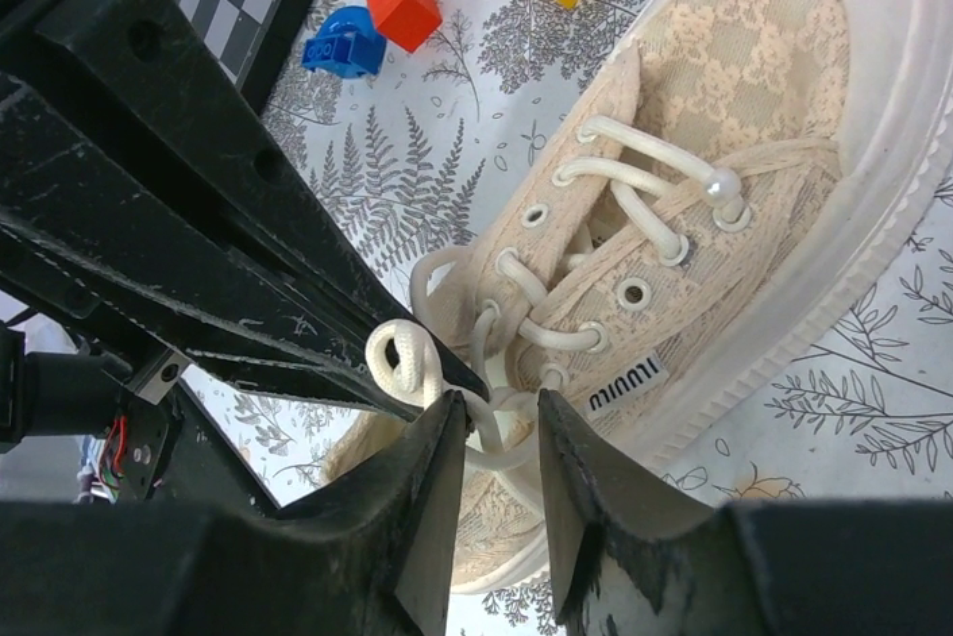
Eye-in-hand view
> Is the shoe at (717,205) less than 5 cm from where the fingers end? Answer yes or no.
No.
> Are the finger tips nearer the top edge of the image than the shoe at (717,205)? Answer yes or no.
No.
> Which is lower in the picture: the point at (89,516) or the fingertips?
The point at (89,516).
